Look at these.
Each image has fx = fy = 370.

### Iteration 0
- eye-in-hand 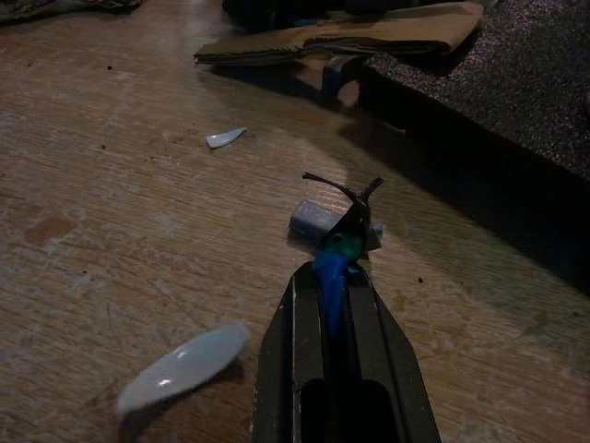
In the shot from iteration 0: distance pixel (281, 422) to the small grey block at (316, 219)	3.0 inches

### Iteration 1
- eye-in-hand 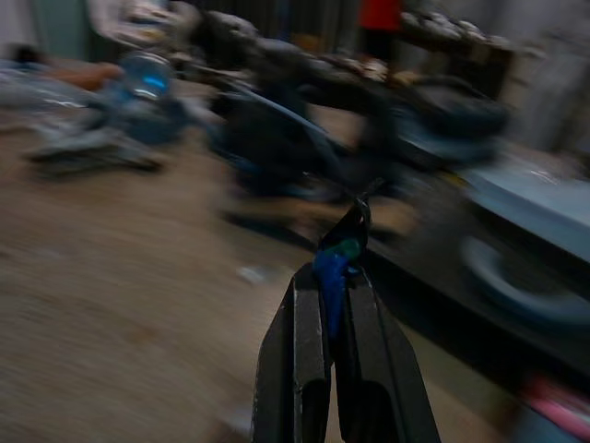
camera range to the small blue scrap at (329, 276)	3.5 inches
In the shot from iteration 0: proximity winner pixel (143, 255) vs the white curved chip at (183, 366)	the white curved chip at (183, 366)
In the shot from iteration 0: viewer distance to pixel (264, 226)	5.4 inches
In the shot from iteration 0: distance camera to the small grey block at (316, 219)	5.0 inches
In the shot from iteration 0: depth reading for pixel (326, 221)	5.0 inches
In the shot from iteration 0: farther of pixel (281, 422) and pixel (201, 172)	pixel (201, 172)
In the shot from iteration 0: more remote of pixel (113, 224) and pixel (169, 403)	pixel (113, 224)
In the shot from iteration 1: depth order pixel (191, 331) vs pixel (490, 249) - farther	pixel (490, 249)
